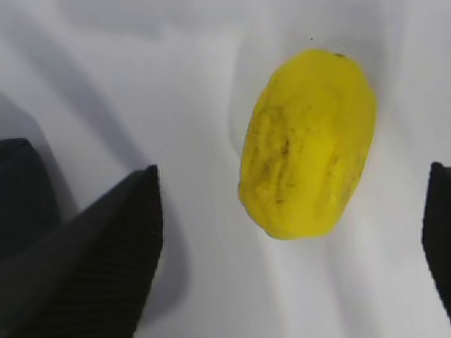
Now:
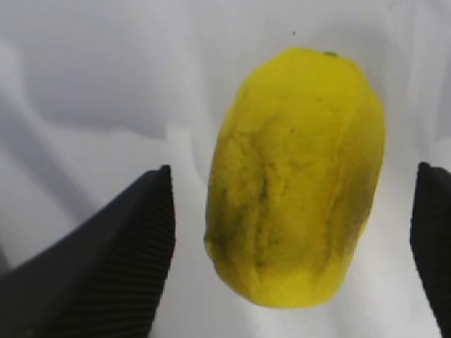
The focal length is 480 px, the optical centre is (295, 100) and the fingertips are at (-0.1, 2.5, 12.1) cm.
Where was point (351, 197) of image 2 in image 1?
[347, 156]
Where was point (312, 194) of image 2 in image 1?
[319, 152]
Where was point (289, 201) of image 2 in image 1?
[303, 156]
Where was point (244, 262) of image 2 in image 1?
[268, 200]
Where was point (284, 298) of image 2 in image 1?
[295, 227]
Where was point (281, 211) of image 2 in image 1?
[297, 163]
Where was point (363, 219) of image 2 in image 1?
[355, 178]
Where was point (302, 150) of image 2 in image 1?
[314, 120]
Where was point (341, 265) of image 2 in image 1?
[338, 208]
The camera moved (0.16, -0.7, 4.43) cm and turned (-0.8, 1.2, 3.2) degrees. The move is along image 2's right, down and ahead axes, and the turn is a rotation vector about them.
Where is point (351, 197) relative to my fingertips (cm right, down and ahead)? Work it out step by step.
In image 1: (347, 156)
Lens distortion: small
With the camera's turn undone = (347, 156) rotated by (0.8, -1.2, -3.2) degrees = (340, 146)
Shift in y = 146 - 197 = -51 px
Pixels from centre = 146 - 100 = 46 px
Depth = (focal length · move down - pixels from centre · move ahead) / shift = (480 · (-0.7) - 46 · 4.43) / (-51) = (-336 - 203.78) / (-51) = -539.78 / (-51) = 10.6 cm
Right of the camera = (x - centre x) · depth / focal length = (351 - 295) · 10.6 / 480 = 1.2 cm
Down from the camera = (y - centre y) · depth / focal length = (197 - 100) · 10.6 / 480 = 2.1 cm
From the fingertips = (right, down, depth) - fingertips = (1.2, 2.1, 10.6) - (-0.1, 2.5, 12.1) = (1.3, -0.4, -1.5) cm
Would the fingertips close on that exact spot? maybe
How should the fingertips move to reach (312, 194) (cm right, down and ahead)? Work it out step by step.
In image 1: (319, 152)
Lens distortion: small
With the camera's turn undone = (319, 152) rotated by (0.8, -1.2, -3.2) degrees = (312, 144)
Shift in y = 144 - 194 = -50 px
Pixels from centre = 144 - 100 = 44 px
Depth = (focal length · move down - pixels from centre · move ahead) / shift = (480 · (-0.7) - 44 · 4.43) / (-50) = (-336 - 194.92) / (-50) = -530.92 / (-50) = 10.6 cm
Right of the camera = (x - centre x) · depth / focal length = (312 - 295) · 10.6 / 480 = 0.4 cm
Down from the camera = (y - centre y) · depth / focal length = (194 - 100) · 10.6 / 480 = 2.1 cm
From the fingertips = (right, down, depth) - fingertips = (0.4, 2.1, 10.6) - (-0.1, 2.5, 12.1) = (0.5, -0.4, -1.5) cm
Would the fingertips close on that exact spot? maybe
